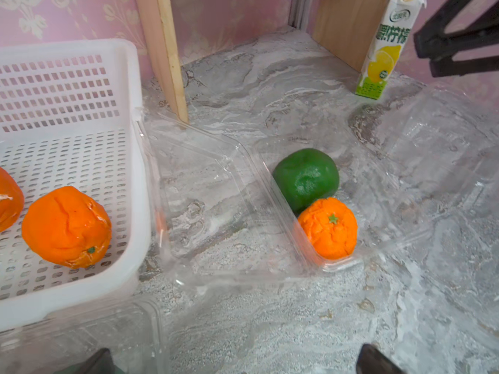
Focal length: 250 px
To list the green fruit located at <307, 177> after the orange located at <65, 226> when naming things across the image from one edge to the other, which edge, right or left, do you begin at? left
If the white basket located at <31, 108> were knocked straight sideways toward the farther of the photo's left and right edges, which edge would it head for, left or right? right
After the orange located at <65, 226> and the green fruit located at <307, 177> trade places, the green fruit located at <307, 177> ends up on which side of where it started in the image, left or right? left
